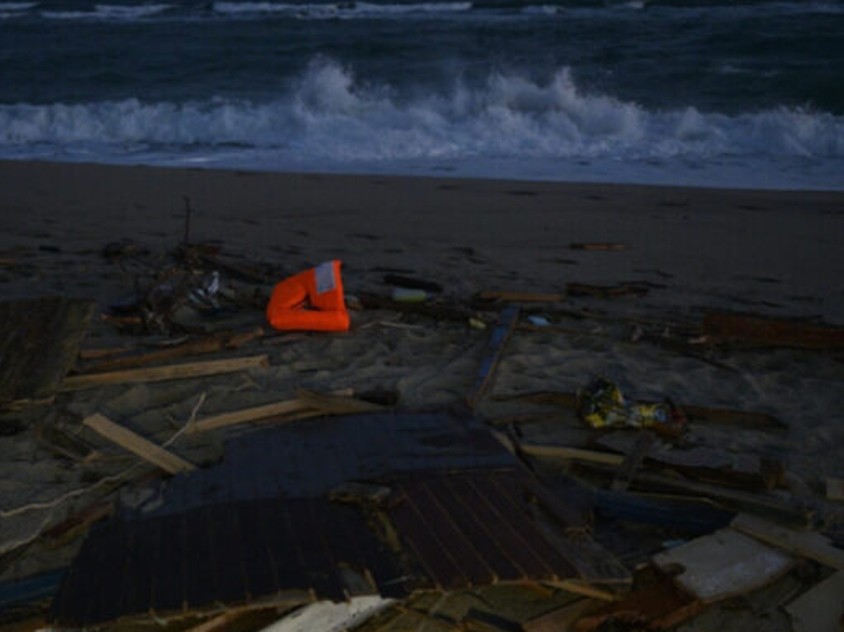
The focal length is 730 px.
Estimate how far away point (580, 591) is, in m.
2.957
